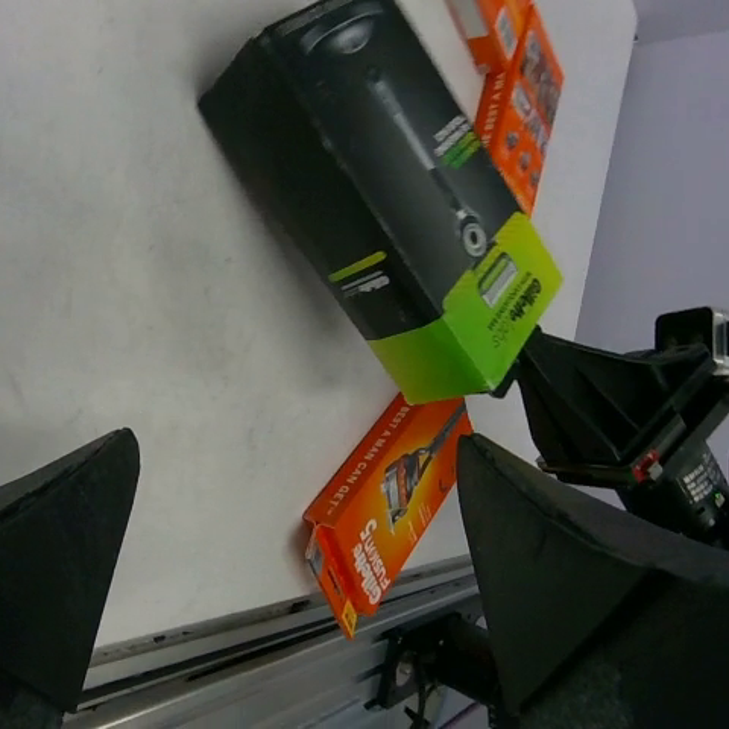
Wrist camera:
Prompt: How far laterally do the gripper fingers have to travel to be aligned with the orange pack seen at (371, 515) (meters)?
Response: 0.038 to the right

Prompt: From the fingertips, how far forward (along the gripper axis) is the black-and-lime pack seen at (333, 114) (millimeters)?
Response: 154

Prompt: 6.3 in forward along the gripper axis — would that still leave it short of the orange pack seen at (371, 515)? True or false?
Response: false

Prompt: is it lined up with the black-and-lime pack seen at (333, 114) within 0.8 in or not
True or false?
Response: true

